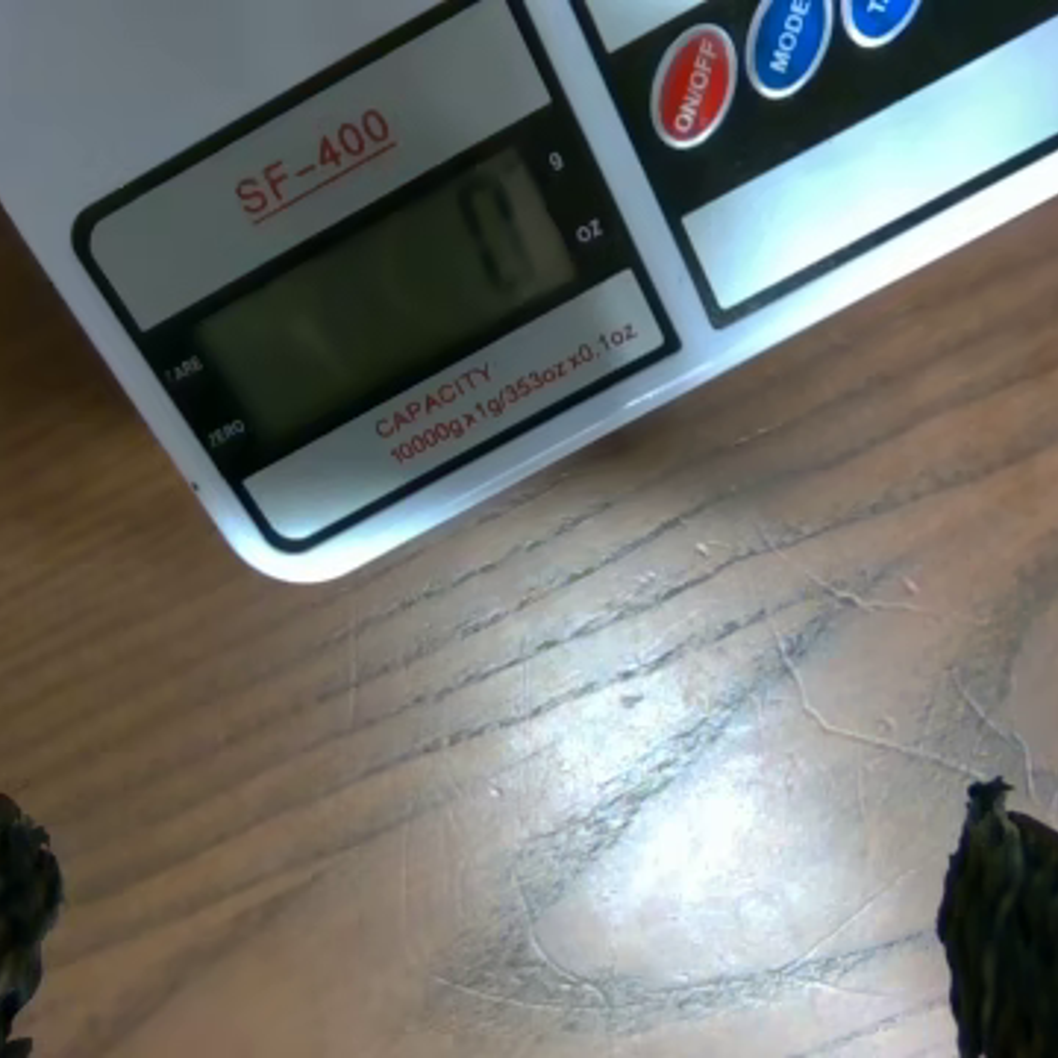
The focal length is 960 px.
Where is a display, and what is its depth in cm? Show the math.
Position in the image: (424, 277)
Endpoints: (230, 389), (547, 215)
Apparent span = √((547 − 230)² + (389 − 215)²) = 362 px
True span ≈ 5.1 cm
Distance = focal length × true span ÷ apparent span = 960 × 5.1 ÷ 362 = 13.5 cm
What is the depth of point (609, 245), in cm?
13.5
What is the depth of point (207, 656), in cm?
16.6
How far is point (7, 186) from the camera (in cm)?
12.6
